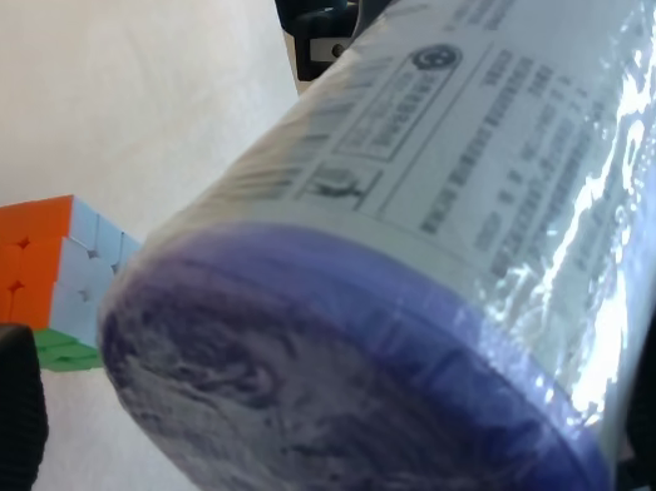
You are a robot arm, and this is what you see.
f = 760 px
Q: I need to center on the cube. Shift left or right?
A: Left.
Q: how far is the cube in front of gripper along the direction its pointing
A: 15.3 centimetres.
